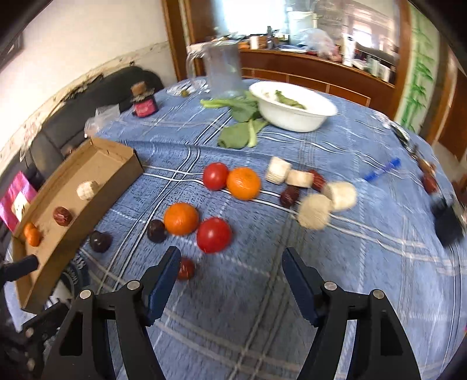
Query: in this photo, which way does the tangerine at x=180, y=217 have to slide to end up at the white bowl at x=284, y=116: right or left? Format: JSON
Result: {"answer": "right"}
Query: Is a gripper opening of 77 millimeters too small to fit around the tangerine? Format: JSON
Result: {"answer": false}
Query: What displacement of the white bowl at x=284, y=116, in camera-frame left/right, up/down and forward/back, would make it coincide with the blue pen at x=380, y=173? Answer in millimetres. Use signs: + is left and up and forward. Format: JSON
Result: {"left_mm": -147, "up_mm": -86, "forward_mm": -41}
Query: To end up at the white bowl at x=284, y=116, does the tomato at x=214, y=232 have to move farther from the camera or closer to it? Format: JSON
Result: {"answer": "farther"}
Query: Work out the camera-relative left/right, up/down and forward/back move that takes the tomato at x=214, y=232 to the spot where the tangerine at x=180, y=217 is. Answer in millimetres. Count left and up and forward as positive. Format: JSON
Result: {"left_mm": 33, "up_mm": 12, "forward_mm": 14}
Query: Does the tomato at x=214, y=232 span more than 20 millimeters in width? Format: JSON
Result: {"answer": true}
